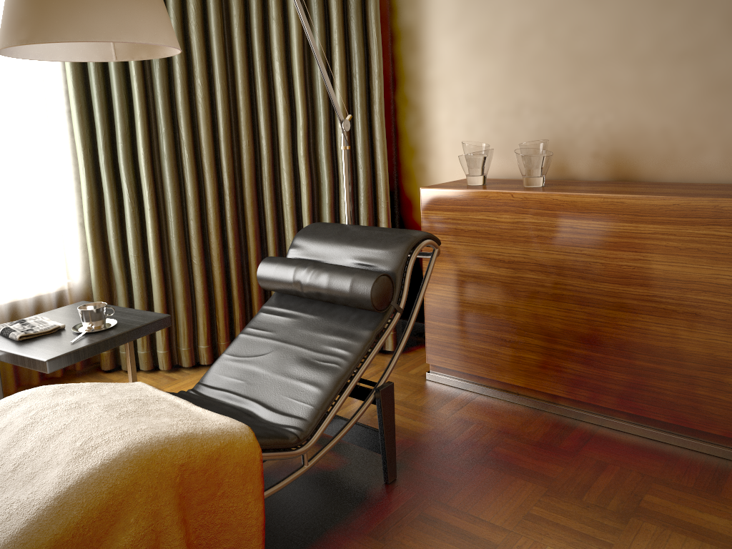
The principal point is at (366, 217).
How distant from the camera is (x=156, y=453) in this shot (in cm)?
142

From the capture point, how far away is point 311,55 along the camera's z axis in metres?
3.10

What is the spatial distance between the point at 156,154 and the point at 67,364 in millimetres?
1341

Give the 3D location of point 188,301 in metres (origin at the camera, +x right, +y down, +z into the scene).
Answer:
(-0.88, 0.42, 3.14)

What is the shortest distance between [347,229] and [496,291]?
27.2 inches

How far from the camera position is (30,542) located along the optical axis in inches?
47.9

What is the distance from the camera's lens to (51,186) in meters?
3.03

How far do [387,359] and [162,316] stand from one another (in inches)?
49.9

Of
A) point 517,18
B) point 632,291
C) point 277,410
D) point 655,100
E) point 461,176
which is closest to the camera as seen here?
point 277,410

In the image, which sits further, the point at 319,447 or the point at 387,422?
the point at 319,447

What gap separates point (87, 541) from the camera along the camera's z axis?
4.23 feet

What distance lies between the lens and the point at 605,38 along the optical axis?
8.57 feet

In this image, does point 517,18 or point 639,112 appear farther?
point 517,18

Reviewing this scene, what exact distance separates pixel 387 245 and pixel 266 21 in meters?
1.50

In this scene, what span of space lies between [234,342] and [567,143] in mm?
1647

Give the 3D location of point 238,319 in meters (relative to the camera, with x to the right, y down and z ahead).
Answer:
(-0.65, 0.52, 3.24)

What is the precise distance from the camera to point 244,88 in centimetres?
307

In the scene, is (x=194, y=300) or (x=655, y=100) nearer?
(x=655, y=100)

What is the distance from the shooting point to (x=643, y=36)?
2.52 meters

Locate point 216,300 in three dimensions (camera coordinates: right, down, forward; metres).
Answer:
(-0.75, 0.42, 3.19)

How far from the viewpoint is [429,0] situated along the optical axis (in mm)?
3111

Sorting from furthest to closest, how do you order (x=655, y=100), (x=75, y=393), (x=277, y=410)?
(x=655, y=100) > (x=277, y=410) > (x=75, y=393)

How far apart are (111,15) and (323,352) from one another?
1.18m
